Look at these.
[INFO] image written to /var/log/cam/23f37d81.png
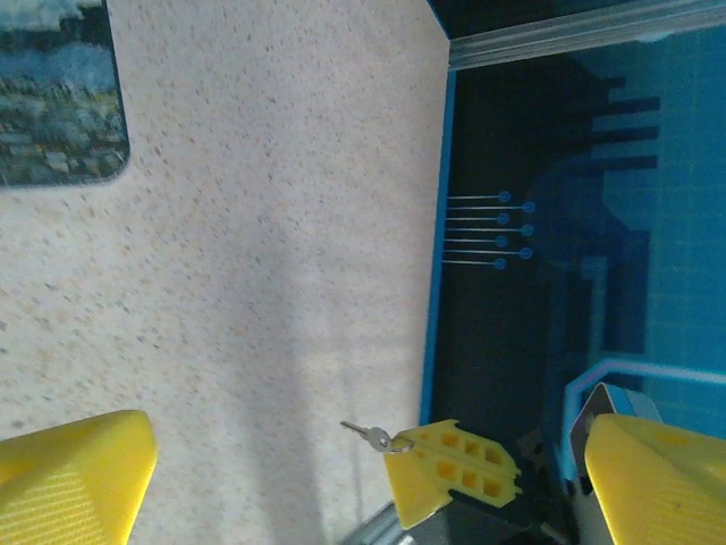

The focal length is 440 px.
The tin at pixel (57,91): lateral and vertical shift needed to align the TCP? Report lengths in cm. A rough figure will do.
left 11 centimeters, up 6 centimeters

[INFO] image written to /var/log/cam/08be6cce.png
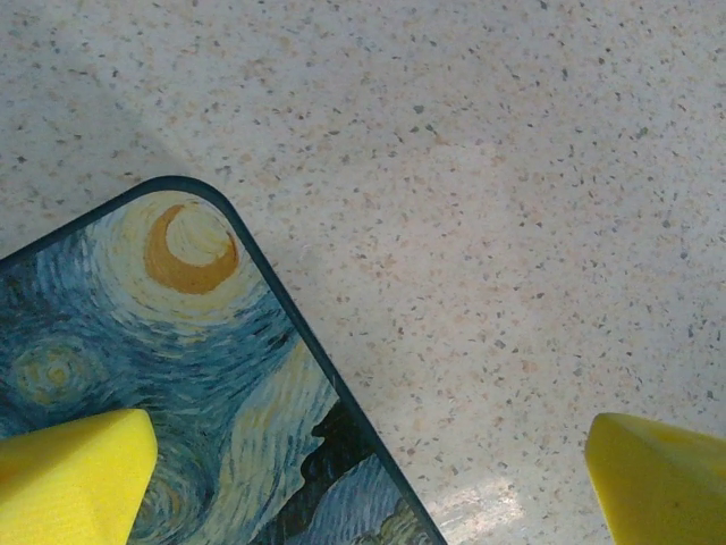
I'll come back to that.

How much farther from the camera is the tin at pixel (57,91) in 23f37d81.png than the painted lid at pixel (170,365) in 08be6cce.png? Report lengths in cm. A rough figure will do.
5 centimeters

